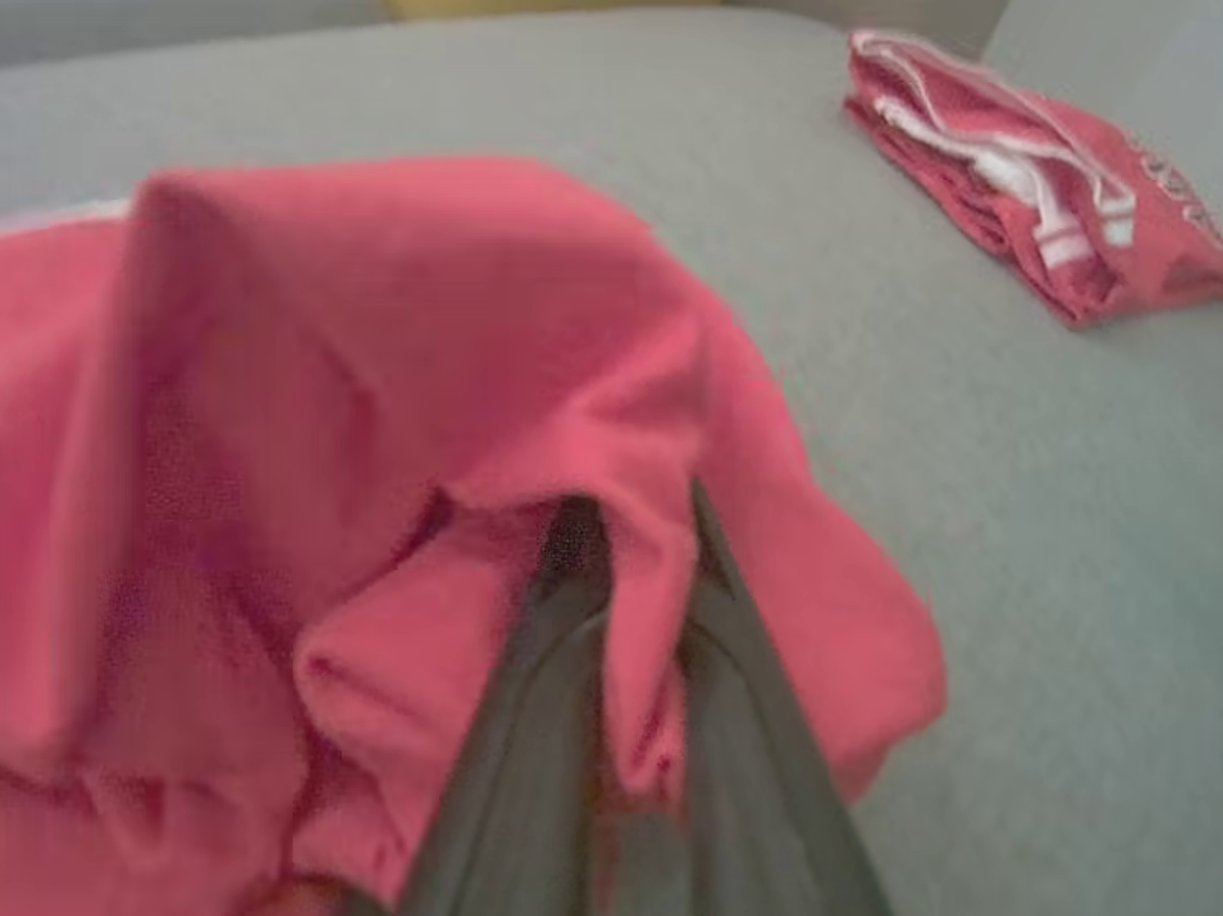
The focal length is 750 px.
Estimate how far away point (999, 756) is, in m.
0.17
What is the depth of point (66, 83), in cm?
26.0
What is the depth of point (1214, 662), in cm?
21.4
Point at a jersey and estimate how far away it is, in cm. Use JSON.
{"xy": [1033, 182], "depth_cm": 31.7}
